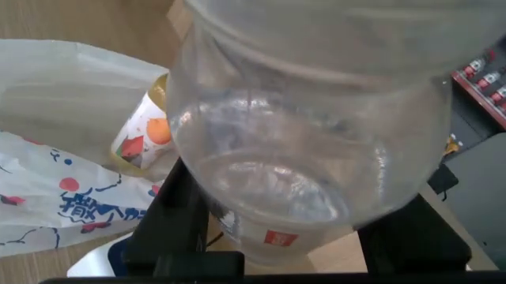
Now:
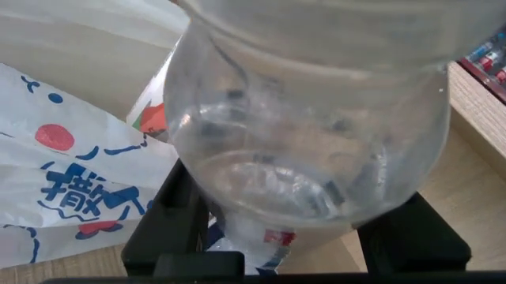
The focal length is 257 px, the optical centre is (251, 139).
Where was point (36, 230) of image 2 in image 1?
[57, 229]
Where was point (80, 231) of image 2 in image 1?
[83, 228]
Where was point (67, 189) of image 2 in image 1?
[74, 205]
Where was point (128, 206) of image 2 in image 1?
[113, 213]
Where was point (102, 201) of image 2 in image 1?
[96, 211]
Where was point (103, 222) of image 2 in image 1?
[97, 223]
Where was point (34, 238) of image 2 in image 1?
[56, 234]
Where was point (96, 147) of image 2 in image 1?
[91, 187]
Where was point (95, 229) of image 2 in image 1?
[92, 227]
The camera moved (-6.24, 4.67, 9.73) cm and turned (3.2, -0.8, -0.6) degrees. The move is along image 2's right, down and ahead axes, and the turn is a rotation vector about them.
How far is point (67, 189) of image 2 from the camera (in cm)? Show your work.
Match in image 1: (74, 205)
Lens distortion: small
Without the rotation = (74, 205) rotated by (-3.2, 0.8, 0.6) degrees = (76, 218)
Shift in y = 218 − 189 = 29 px
Pixels from centre = 218 − 139 = 79 px
Depth = (focal length × move down − pixels from centre × move ahead) / shift = (257 × 4.67 − 79 × 9.73) / 29 = (1200.19 − 768.67) / 29 = 431.52 / 29 = 14.9 cm
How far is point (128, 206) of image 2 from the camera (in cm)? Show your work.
Match in image 1: (113, 213)
Lens distortion: small
Without the rotation = (113, 213) rotated by (-3.2, 0.8, 0.6) degrees = (114, 227)
Shift in y = 227 − 206 = 21 px
Pixels from centre = 227 − 139 = 88 px
Depth = (focal length × move down − pixels from centre × move ahead) / shift = (257 × 4.67 − 88 × 9.73) / 21 = (1200.19 − 856.24) / 21 = 343.95 / 21 = 16.4 cm
